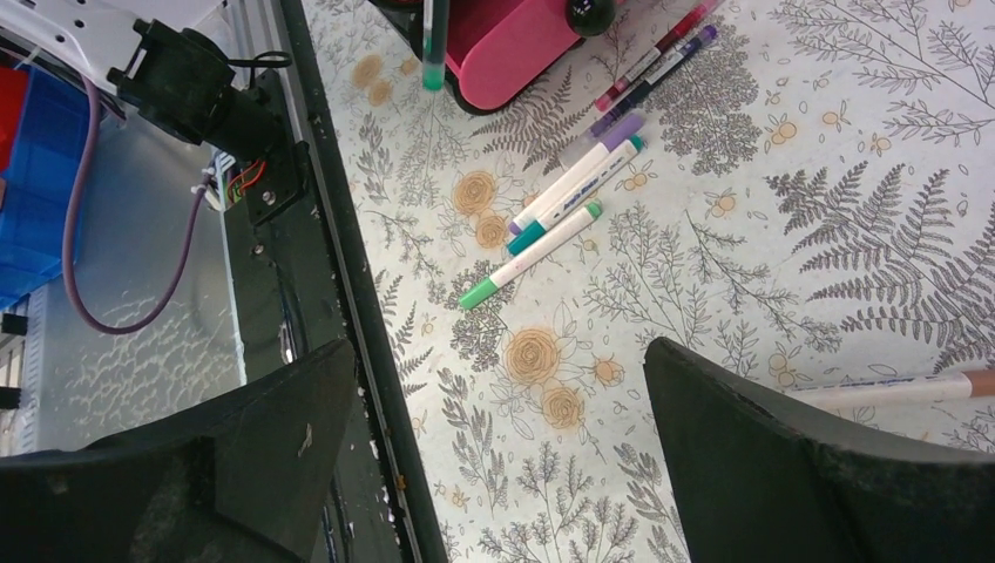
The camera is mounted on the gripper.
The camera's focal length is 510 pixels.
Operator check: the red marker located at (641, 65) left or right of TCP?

right

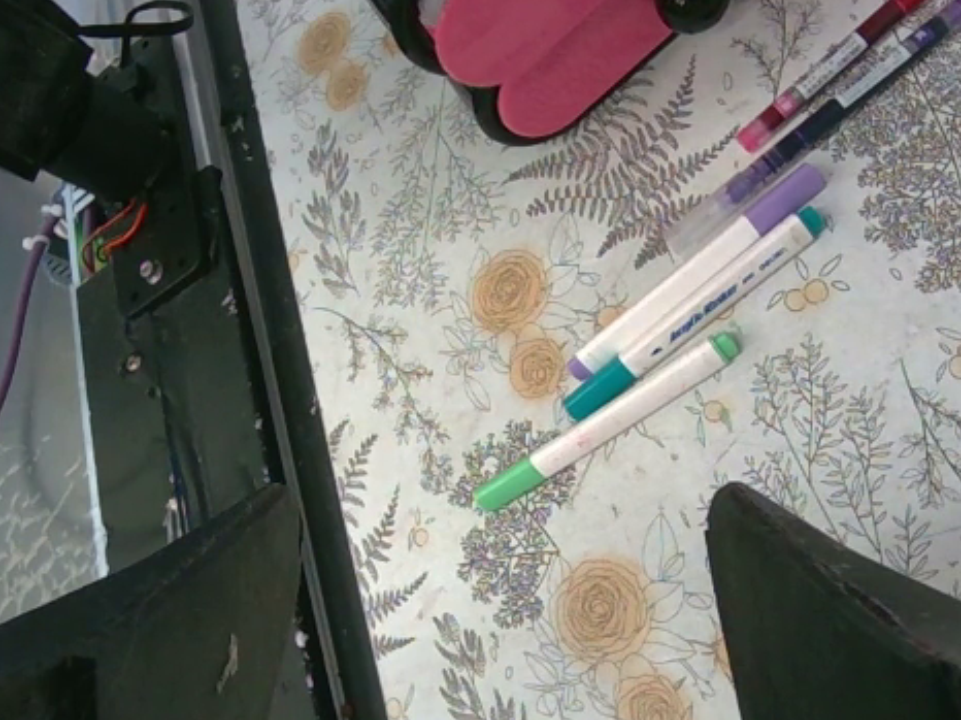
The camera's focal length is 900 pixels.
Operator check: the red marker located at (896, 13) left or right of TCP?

right

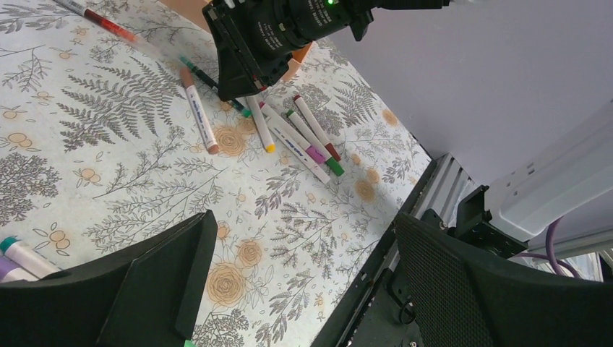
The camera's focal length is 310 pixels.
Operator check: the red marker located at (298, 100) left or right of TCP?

left

